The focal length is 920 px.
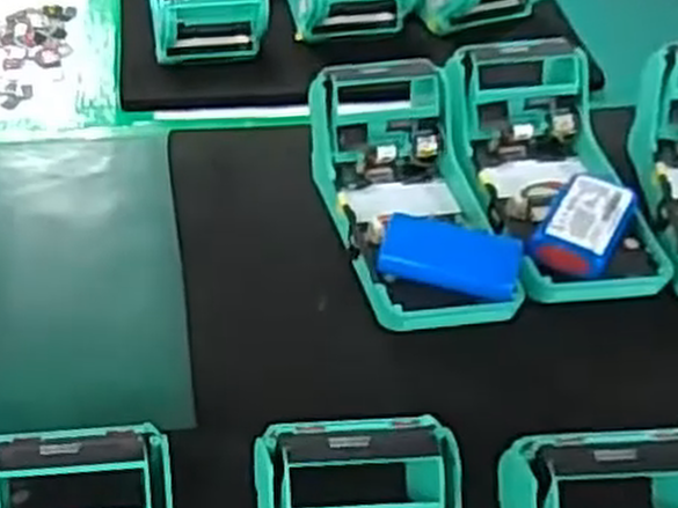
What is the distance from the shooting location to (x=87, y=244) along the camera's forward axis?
549mm

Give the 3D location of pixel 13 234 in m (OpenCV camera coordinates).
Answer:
(-0.202, -0.014, 0.547)

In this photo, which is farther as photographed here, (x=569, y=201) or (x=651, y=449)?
(x=569, y=201)

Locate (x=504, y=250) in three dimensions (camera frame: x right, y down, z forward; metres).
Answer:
(0.078, -0.001, 0.516)

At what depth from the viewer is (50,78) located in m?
0.694

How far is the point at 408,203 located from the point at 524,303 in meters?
0.089

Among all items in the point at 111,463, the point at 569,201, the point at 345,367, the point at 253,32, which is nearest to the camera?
the point at 111,463

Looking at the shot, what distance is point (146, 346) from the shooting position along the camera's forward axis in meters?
0.494

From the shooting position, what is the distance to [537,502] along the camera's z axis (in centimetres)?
38.1

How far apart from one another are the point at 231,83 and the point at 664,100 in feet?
0.927

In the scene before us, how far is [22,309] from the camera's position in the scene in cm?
50.3

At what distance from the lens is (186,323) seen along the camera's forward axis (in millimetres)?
506

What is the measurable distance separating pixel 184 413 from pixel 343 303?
0.360 ft

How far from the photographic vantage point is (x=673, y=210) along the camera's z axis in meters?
0.588

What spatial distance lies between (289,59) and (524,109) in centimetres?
20.4

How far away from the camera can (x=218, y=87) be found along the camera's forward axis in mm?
708

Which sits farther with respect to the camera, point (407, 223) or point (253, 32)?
point (253, 32)

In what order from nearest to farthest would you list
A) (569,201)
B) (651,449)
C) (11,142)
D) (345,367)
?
1. (651,449)
2. (345,367)
3. (569,201)
4. (11,142)

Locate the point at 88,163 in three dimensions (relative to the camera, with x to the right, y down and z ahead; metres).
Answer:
(-0.168, -0.062, 0.605)

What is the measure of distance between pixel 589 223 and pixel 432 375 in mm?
118

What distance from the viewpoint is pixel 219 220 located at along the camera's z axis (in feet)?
1.872

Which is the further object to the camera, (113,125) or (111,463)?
(113,125)

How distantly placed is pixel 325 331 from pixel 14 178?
0.239m
